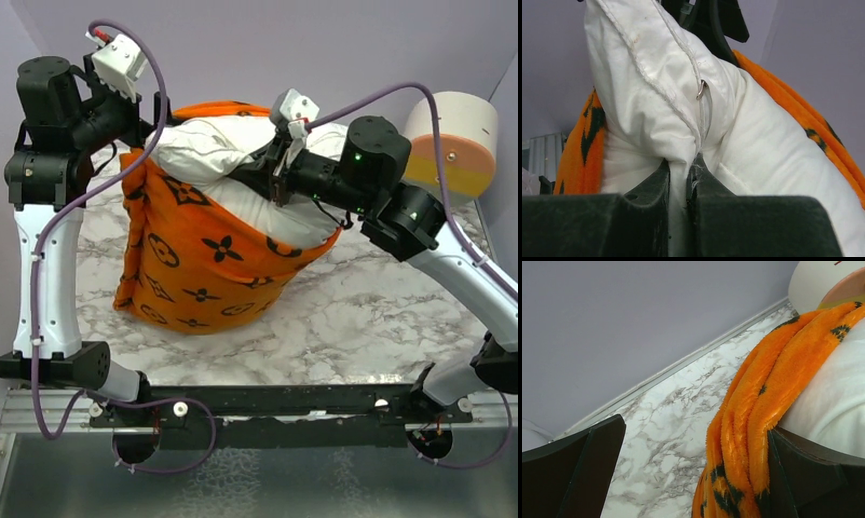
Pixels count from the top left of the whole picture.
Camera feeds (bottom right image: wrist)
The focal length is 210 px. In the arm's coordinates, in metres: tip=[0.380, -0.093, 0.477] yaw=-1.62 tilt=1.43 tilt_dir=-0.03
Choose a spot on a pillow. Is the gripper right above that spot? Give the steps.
Pillow: at (838, 400)
Where the gripper would land: (715, 493)
Gap right in the image ≈ 0.088 m
Gap up in the image ≈ -0.009 m, ignoring height (the point only appears above the landing spot because of the viewpoint)
Image right, in the arm's axes = (cos(yaw), sin(yaw)) = (cos(-1.62), sin(-1.62)) = (-0.049, -0.999)
Image up, in the arm's axes = (-sin(yaw), cos(yaw)) = (0.999, -0.049)
Move = gap right × image right + gap up × image up = 0.088 × (-0.049, -0.999) + (-0.009) × (0.999, -0.049) = (-0.013, -0.087) m
New position = tip + move = (0.380, -0.093) + (-0.013, -0.087) = (0.367, -0.180) m
Length of the move = √((-0.013)² + (-0.087)²) = 0.088 m
Lined up (within 0.02 m)? 0.088 ≥ 0.02, so no
